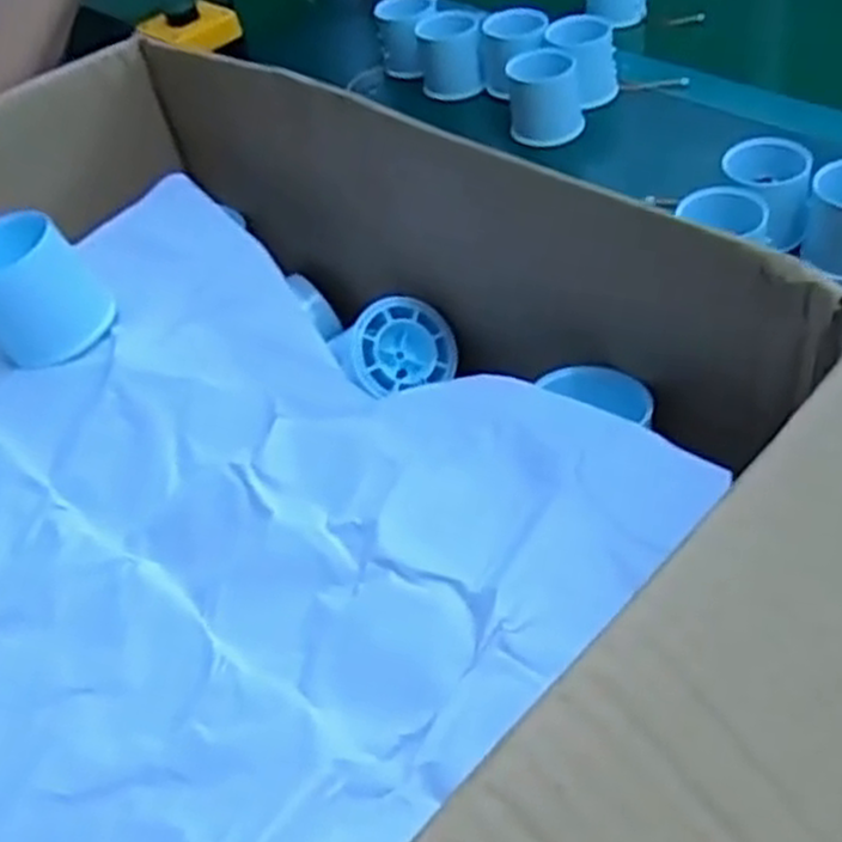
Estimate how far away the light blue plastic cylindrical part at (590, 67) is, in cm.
70.7
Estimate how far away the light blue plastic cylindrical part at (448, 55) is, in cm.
74.6
